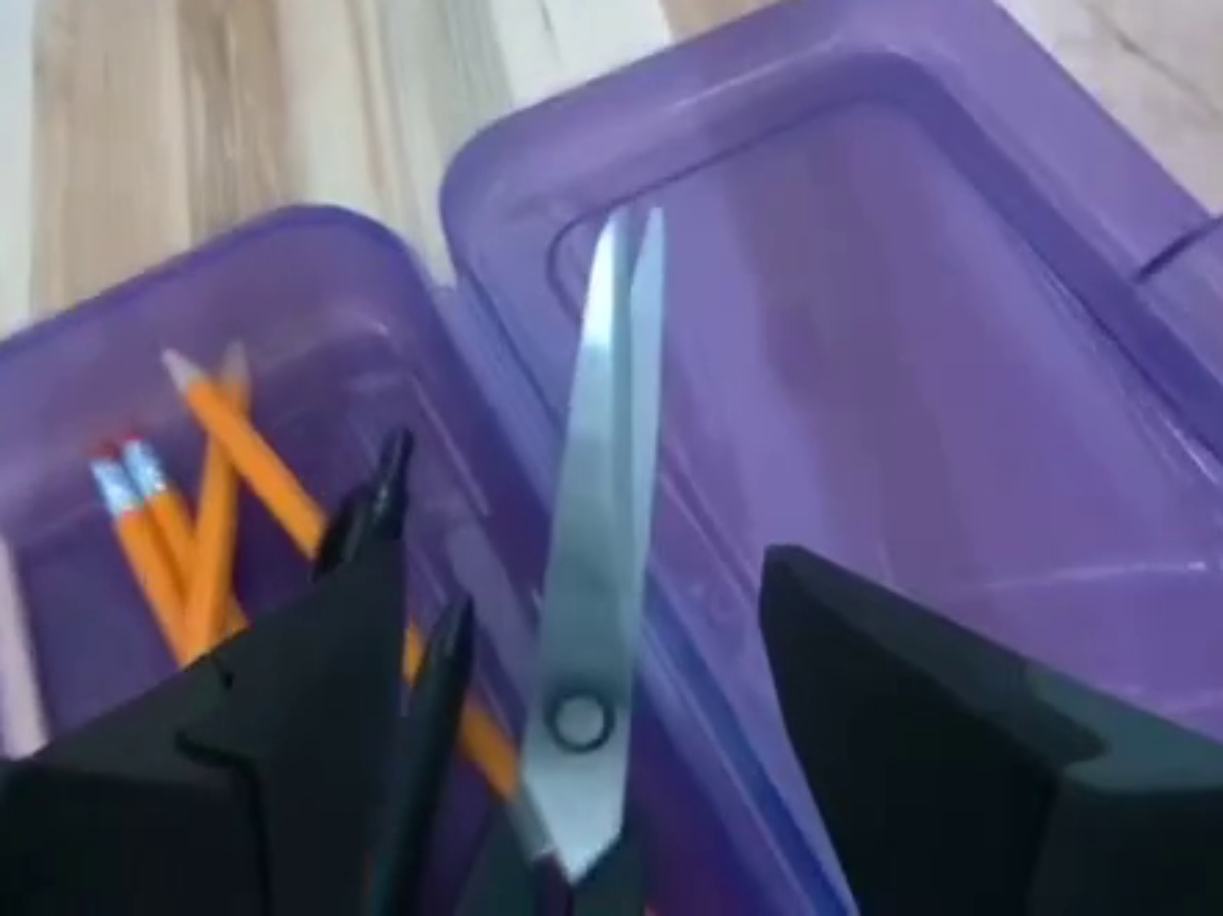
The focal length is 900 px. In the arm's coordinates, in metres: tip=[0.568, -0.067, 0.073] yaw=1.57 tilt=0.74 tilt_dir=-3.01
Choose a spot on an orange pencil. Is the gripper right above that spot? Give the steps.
Orange pencil: pixel (139, 538)
Spot straight below the gripper: (593, 619)
Offset right in the picture ≈ -0.095 m
Offset up in the picture ≈ 0.023 m
Picture right, in the arm's axes = (cos(yaw), sin(yaw)) = (cos(1.57), sin(1.57)) = (0.001, 1.000)
Picture up, in the arm's axes = (-sin(yaw), cos(yaw)) = (-1.000, 0.001)
Move = offset right × picture right + offset up × picture up = -0.095 × (0.001, 1.000) + 0.023 × (-1.000, 0.001) = (-0.023, -0.095) m
Target = tip + move = (0.568, -0.067) + (-0.023, -0.095) = (0.545, -0.162) m
Distance to move = √((-0.023)² + (-0.095)²) = 0.098 m
Lined up (within 0.02 m)? 0.098 ≥ 0.02, so no
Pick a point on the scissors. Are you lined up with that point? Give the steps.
Scissors: pixel (568, 817)
Spot straight below the gripper: (593, 619)
Offset right in the picture ≈ -0.004 m
Offset up in the picture ≈ -0.029 m
Picture right, in the arm's axes = (cos(yaw), sin(yaw)) = (cos(1.57), sin(1.57)) = (0.001, 1.000)
Picture up, in the arm's axes = (-sin(yaw), cos(yaw)) = (-1.000, 0.001)
Move = offset right × picture right + offset up × picture up = -0.004 × (0.001, 1.000) + (-0.029) × (-1.000, 0.001) = (0.029, -0.004) m
Target = tip + move = (0.568, -0.067) + (0.029, -0.004) = (0.597, -0.071) m
Distance to move = √(0.029² + (-0.004)²) = 0.029 m
Lined up (within 0.02 m)? 0.029 ≥ 0.02, so no
